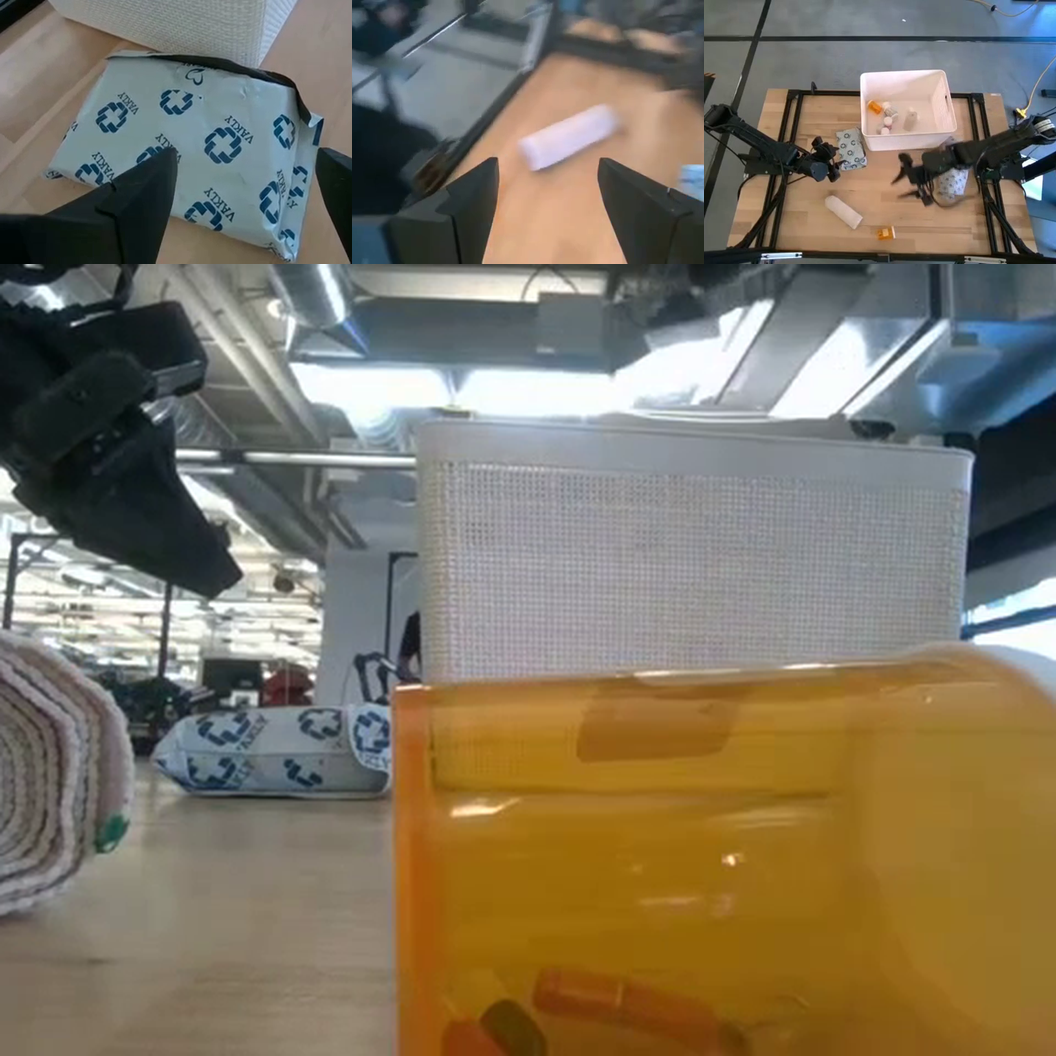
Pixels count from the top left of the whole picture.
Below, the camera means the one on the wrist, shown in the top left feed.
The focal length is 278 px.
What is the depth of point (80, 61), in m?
0.299
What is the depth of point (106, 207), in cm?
6.2
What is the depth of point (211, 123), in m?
0.191
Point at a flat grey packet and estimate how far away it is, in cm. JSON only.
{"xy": [193, 157], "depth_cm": 18.2}
